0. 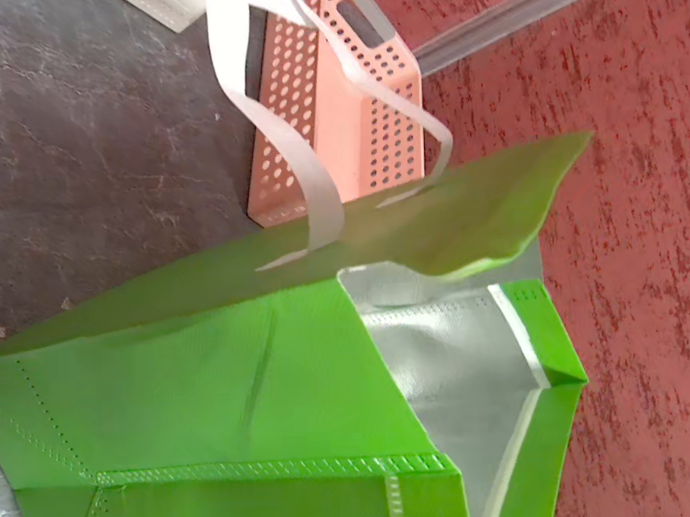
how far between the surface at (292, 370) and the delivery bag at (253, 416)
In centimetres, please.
2.5 cm.
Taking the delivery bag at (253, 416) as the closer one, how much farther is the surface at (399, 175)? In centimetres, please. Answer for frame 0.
50.6 cm.
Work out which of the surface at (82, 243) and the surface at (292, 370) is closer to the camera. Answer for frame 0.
The surface at (292, 370).
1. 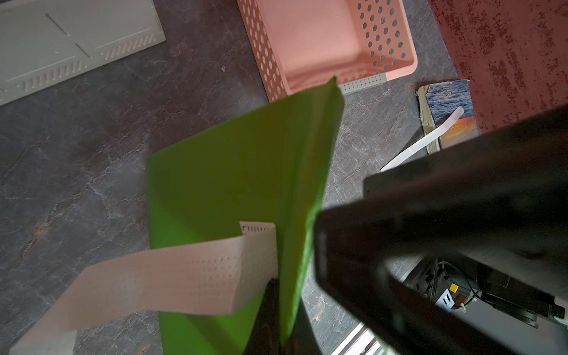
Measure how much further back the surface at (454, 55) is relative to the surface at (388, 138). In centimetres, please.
10.9 cm.
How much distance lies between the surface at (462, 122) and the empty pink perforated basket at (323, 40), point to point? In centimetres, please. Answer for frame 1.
33.3 cm.
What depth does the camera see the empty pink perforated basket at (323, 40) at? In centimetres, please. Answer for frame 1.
32.5 cm.
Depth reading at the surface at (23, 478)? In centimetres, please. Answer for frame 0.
25.3 cm.
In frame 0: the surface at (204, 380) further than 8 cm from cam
Yes.
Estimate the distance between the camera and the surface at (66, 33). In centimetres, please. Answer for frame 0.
37.2 cm.
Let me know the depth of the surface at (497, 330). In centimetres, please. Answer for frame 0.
34.2 cm.
